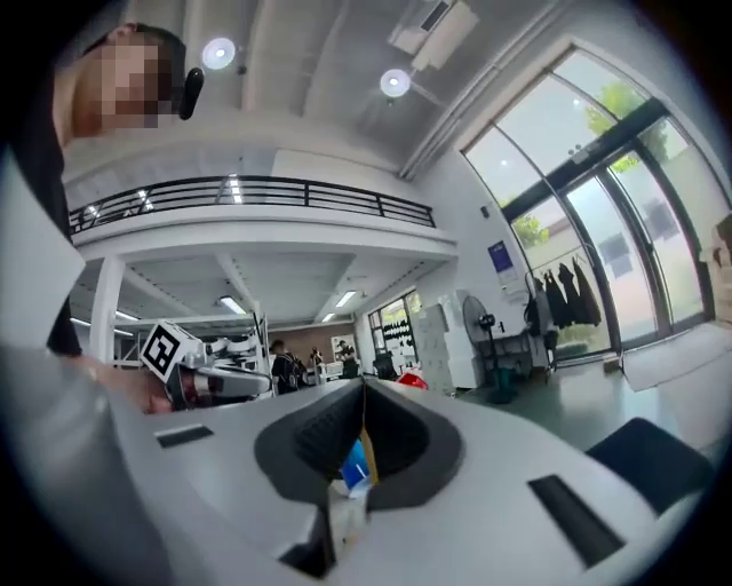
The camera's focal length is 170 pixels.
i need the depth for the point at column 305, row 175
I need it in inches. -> Looks like 105.5 in.
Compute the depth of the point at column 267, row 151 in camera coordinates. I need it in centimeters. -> It's roughly 262.4 cm from the lens.
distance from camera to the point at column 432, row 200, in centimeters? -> Looks like 350.0 cm.
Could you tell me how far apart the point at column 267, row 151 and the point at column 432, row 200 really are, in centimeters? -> approx 372.1 cm
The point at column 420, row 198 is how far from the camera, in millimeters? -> 3759 mm from the camera.
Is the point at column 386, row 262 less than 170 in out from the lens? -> Yes.
